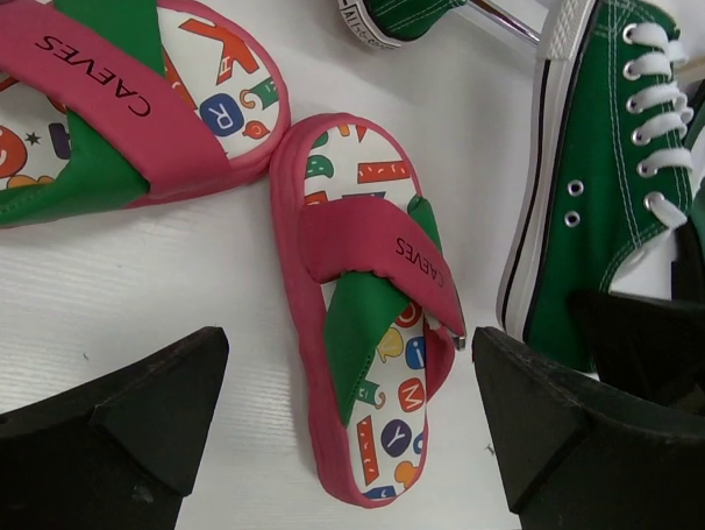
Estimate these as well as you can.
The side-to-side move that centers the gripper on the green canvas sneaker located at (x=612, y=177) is 6 inches to the right.
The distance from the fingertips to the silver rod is 12 inches.
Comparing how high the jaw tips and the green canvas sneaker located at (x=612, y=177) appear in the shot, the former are lower.
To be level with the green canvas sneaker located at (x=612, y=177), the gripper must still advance 5 inches.
